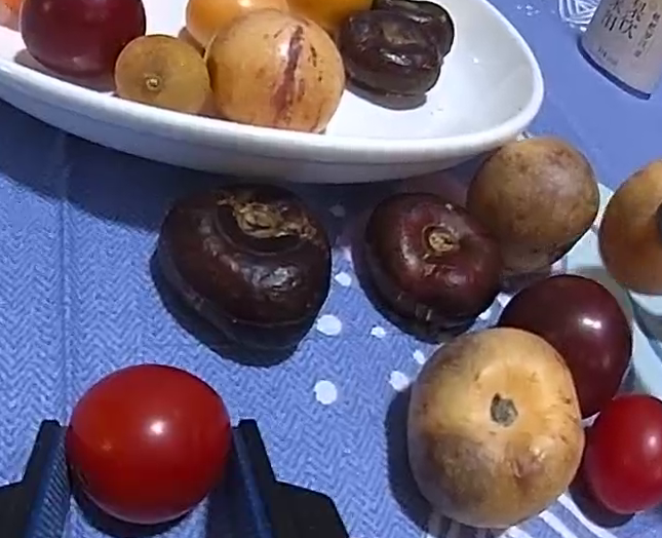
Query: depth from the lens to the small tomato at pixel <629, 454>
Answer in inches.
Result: Approximately 5.7 inches
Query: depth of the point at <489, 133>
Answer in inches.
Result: Approximately 7.2 inches
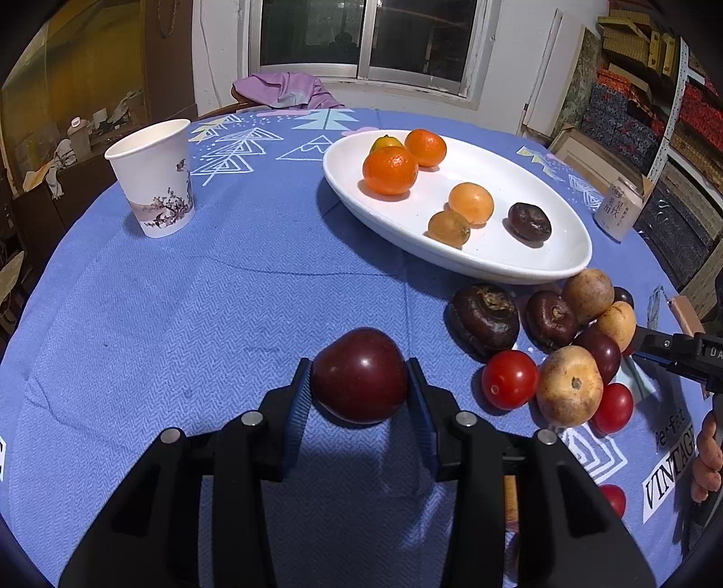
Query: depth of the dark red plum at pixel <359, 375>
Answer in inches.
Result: Approximately 3.8 inches
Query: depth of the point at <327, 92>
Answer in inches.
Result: Approximately 32.2 inches
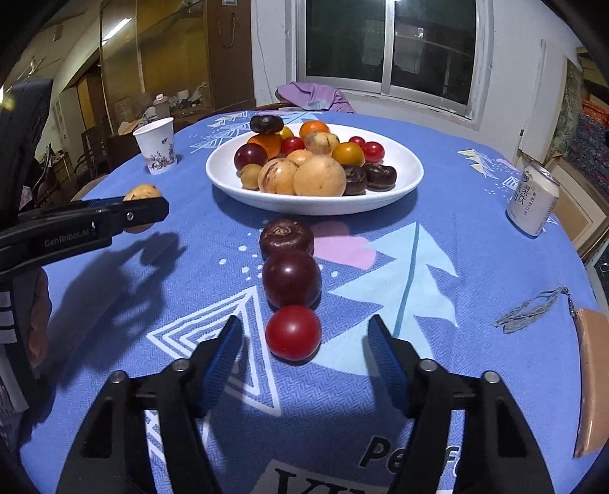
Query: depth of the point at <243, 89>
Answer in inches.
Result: Approximately 43.7 inches
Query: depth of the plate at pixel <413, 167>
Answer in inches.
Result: Approximately 9.6 inches
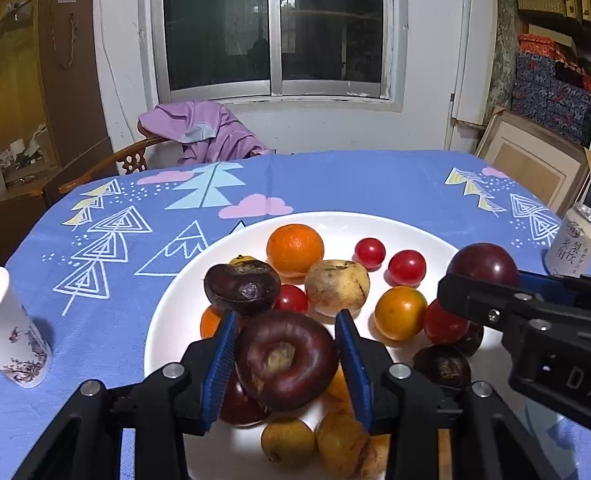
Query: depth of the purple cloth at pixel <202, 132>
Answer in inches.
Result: Approximately 34.6 inches
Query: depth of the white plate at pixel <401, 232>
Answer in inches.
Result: Approximately 10.1 inches
